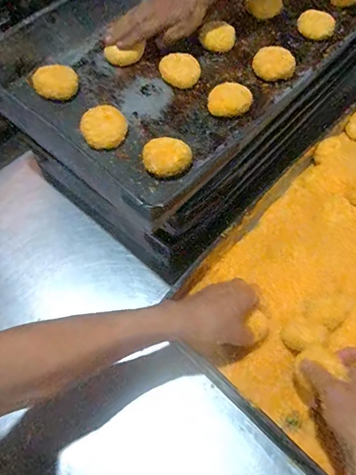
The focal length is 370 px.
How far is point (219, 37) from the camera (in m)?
0.612
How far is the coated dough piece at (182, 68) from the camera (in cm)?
58.5
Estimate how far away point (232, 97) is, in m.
0.542
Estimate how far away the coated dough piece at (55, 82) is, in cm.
56.5
